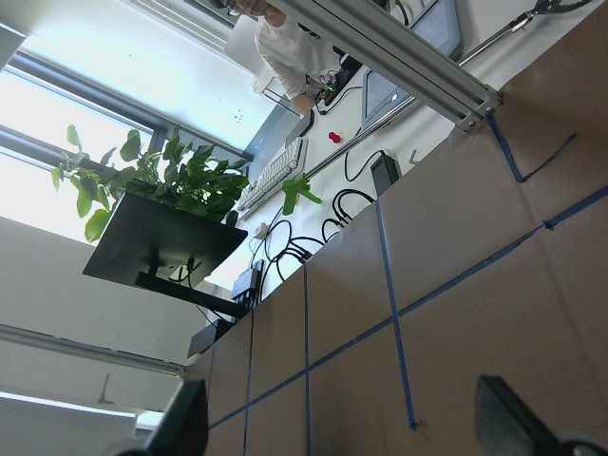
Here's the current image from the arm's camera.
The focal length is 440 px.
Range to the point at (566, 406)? The point at (566, 406) sits about 16.3 inches away.
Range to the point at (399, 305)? The point at (399, 305) sits about 25.9 inches away.
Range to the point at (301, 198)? The point at (301, 198) sits about 50.0 inches away.
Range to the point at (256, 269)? The point at (256, 269) sits about 52.4 inches away.
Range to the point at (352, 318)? The point at (352, 318) sits about 29.4 inches away.
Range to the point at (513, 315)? The point at (513, 315) sits about 19.4 inches away.
